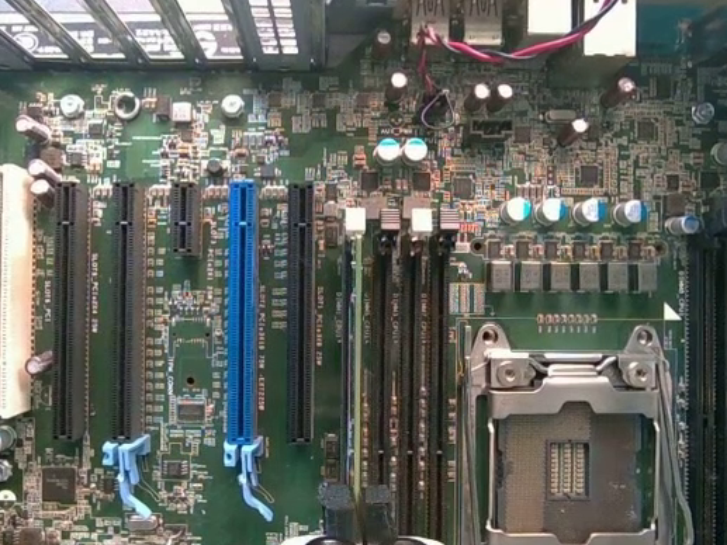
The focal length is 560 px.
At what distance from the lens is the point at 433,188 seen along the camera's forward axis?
20.5cm

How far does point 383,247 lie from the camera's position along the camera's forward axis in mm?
196

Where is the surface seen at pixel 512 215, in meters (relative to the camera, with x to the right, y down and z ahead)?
(0.052, -0.020, 0.200)

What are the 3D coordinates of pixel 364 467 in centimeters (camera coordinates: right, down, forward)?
(0.0, 7.0, 19.6)

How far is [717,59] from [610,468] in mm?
155

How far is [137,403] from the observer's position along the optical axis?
7.53 inches

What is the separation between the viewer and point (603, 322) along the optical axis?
0.207 metres

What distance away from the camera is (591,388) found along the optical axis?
19.8 cm

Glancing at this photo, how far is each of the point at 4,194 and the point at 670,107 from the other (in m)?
0.241

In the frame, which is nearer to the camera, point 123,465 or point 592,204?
point 123,465

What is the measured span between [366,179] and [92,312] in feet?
0.365

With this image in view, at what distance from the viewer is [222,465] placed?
0.196 m

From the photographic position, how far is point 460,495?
199 mm

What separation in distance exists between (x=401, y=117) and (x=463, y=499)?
0.141m

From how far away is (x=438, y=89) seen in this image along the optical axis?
0.201 m

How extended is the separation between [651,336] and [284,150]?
5.93 inches

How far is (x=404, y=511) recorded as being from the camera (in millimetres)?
197

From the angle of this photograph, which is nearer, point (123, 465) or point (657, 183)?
point (123, 465)

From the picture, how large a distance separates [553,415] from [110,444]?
156 millimetres

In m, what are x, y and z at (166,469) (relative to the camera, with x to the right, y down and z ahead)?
(-0.071, 0.072, 0.194)
